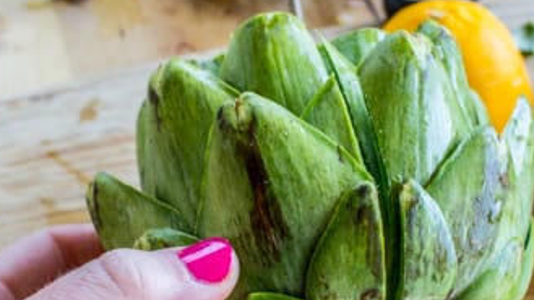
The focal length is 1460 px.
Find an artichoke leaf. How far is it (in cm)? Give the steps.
Location: (271, 190)
Endpoints: (267, 99), (276, 291)
Span in pixels = sqrt((276 - 267)**2 + (291 - 99)**2) = 192 px
Physical span ~ 4.5 cm
Depth = focal length * physical span / span in pixels = 1460 * 4.5 / 192 = 34.2 cm
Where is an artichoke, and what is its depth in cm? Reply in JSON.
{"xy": [336, 232], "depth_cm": 34.0}
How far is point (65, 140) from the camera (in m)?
0.492
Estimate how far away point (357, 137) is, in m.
0.357
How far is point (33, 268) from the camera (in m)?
0.437
